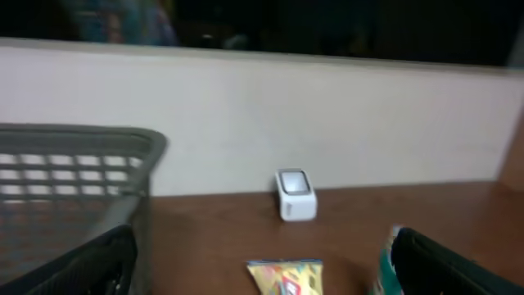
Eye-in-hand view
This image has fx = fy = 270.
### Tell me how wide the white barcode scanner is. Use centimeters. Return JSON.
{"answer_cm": 8.7}

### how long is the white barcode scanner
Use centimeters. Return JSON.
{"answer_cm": 13.3}

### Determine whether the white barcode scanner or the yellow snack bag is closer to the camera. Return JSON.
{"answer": "yellow snack bag"}

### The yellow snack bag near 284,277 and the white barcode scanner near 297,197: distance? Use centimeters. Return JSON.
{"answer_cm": 24.3}

